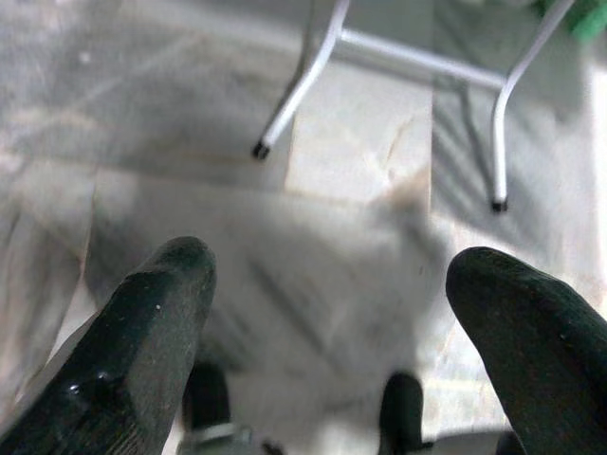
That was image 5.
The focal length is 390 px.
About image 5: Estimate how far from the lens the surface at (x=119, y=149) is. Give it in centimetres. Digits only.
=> 66
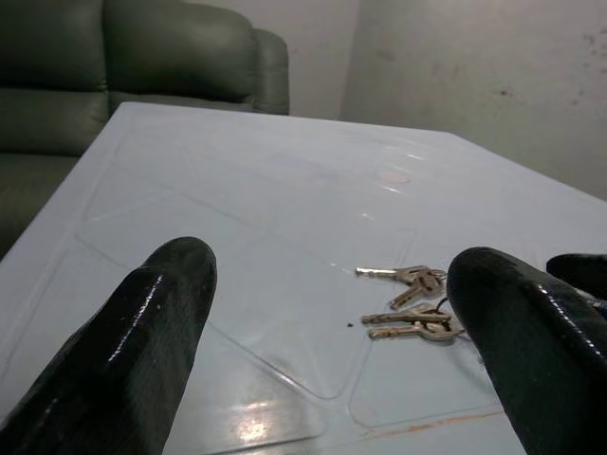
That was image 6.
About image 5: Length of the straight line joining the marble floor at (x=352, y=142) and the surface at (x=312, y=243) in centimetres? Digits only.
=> 22
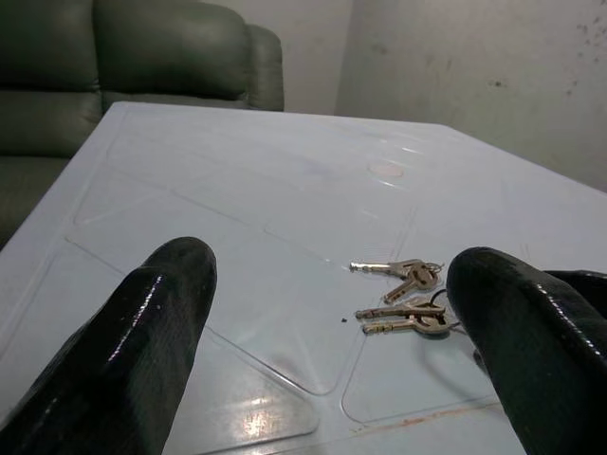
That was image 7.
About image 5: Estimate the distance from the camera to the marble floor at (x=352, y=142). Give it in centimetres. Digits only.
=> 75
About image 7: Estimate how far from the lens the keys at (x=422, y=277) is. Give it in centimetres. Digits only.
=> 28
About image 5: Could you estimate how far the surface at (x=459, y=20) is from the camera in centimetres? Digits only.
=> 88
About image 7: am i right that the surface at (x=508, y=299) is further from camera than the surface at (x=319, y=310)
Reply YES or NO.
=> NO
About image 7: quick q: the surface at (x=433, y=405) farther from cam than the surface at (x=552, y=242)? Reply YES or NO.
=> NO
